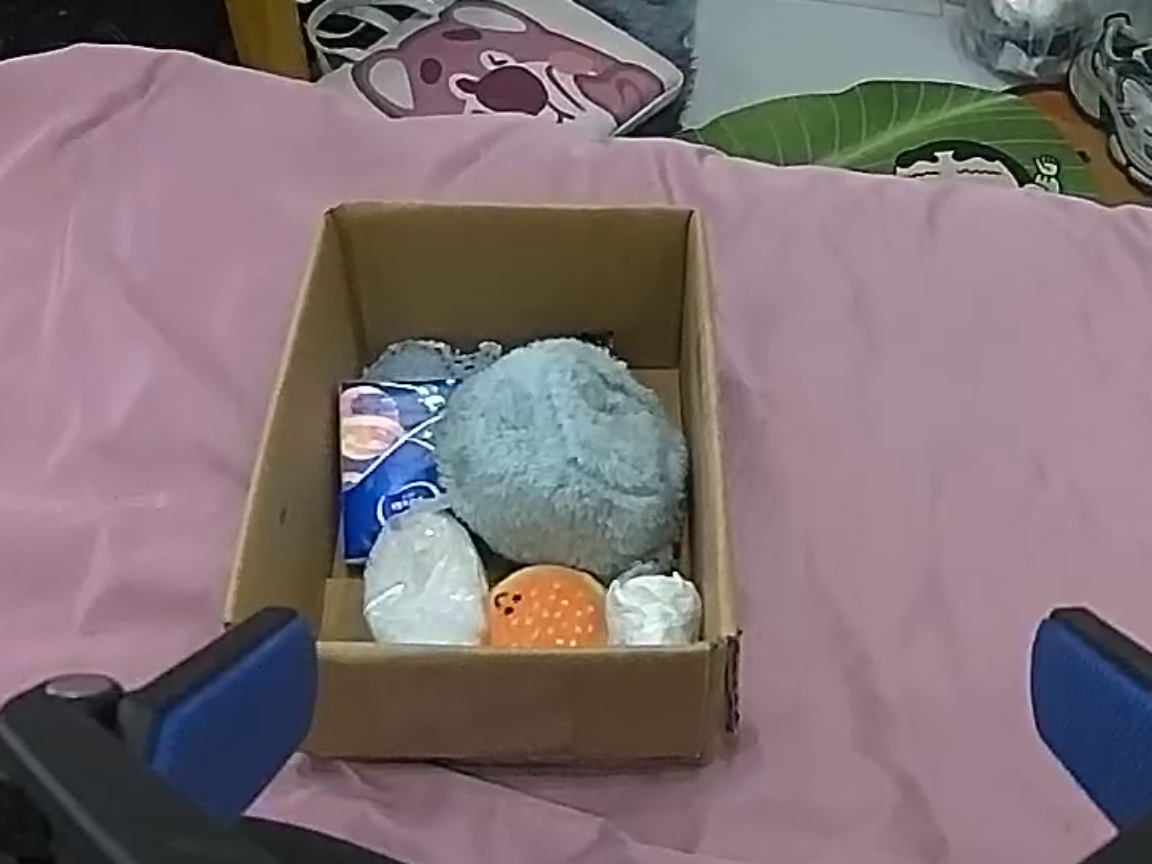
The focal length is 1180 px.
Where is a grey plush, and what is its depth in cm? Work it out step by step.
Location: (562, 459)
Edge pixels: (539, 561), (584, 344)
Span in the image = √((584 − 539)² + (561 − 344)²) = 222 px
Real span ≈ 8.0 cm
Depth = focal length × real span / span in the image = 1180 × 8.0 / 222 = 42.5 cm
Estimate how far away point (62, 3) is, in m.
1.23
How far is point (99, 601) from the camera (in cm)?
43.1
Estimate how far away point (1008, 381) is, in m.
0.52
